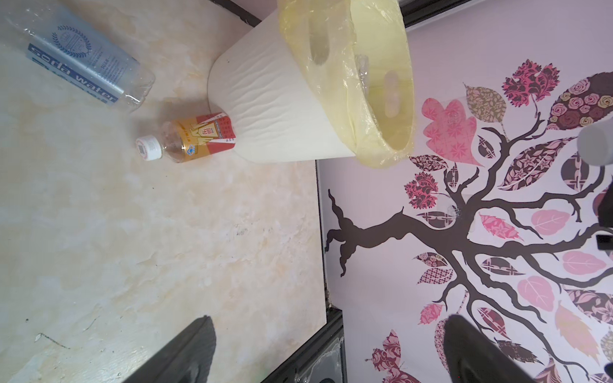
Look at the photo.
> How far is the surface at [592, 313] from me, looking through this camera in meters? A rough figure will do.
0.40
> What's the range from the camera to the surface at [599, 270] in meters? A rough figure will do.
0.39
> What's the depth to the surface at [463, 361] in meters? A rough figure will do.
0.08
> how far away is the surface at [222, 214] from the camera in this shot
Use meters. A rough figure will do.
0.47
> Tell me if the surface at [339, 360] is farther away than the surface at [598, 331]. (yes/no)
yes
> Looking at this photo, what's the depth of the surface at [278, 182] in meters? A rough figure will do.
0.58
